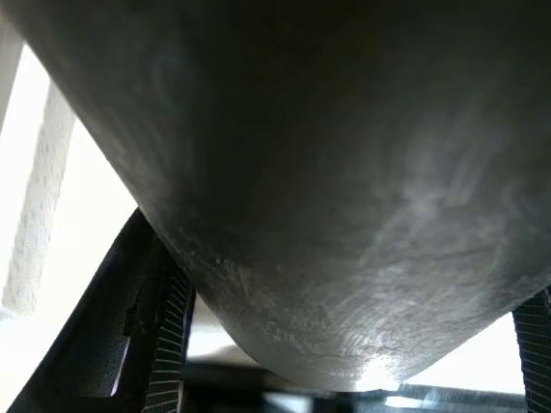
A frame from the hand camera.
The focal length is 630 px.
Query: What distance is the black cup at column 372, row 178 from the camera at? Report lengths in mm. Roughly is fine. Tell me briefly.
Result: About 52 millimetres.
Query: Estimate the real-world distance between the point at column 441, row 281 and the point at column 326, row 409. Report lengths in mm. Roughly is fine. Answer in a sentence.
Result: The distance is about 182 millimetres.
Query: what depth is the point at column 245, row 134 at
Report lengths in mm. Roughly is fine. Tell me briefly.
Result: 50 millimetres from the camera.
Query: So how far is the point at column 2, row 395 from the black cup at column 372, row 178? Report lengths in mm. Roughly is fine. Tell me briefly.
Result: Looks like 294 millimetres.
